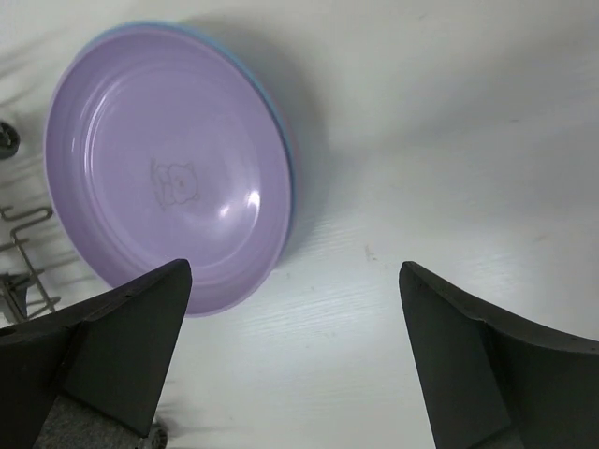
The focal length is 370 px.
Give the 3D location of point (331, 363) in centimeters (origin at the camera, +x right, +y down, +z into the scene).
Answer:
(2.1, 12.5, 32.2)

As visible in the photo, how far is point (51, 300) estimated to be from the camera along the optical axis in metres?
0.363

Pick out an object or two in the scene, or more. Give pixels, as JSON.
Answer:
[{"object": "blue plate", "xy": [284, 131]}]

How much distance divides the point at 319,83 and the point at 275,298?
6.96 inches

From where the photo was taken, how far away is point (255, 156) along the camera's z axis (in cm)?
24.9

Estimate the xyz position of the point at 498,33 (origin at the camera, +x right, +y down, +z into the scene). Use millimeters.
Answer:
(120, -119, 229)

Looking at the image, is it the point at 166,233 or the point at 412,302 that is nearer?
the point at 412,302

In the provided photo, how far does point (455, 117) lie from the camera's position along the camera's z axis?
0.248 metres

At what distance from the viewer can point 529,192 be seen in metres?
0.252

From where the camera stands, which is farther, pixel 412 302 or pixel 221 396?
pixel 221 396

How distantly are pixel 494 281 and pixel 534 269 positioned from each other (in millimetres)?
28

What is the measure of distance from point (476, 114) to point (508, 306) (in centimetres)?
14.5

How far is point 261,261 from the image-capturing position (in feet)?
0.873

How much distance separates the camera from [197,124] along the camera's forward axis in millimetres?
246

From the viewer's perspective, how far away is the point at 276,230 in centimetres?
26.2

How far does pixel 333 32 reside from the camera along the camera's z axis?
0.809 ft

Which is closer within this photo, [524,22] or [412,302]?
[412,302]

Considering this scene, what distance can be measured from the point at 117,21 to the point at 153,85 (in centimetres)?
8.0
